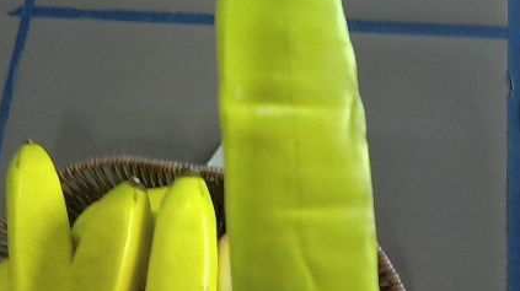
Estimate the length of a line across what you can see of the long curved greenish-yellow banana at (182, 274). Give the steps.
Actual size ~ 3.8 cm
Edge pixels: (148, 274), (215, 275)
Size in pixels = sqrt((215 - 148)**2 + (275 - 274)**2) = 67 px
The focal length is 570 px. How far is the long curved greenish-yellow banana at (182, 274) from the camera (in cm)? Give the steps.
Depth = focal length * actual size / size in pixels = 570 * 3.8 / 67 = 32.3 cm
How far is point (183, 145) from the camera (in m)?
0.447
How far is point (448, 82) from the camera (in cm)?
42.3
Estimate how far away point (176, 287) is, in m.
0.311
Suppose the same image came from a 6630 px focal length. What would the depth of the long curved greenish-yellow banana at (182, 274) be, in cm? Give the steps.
Depth = focal length * actual size / size in pixels = 6630 * 3.8 / 67 = 376.0 cm
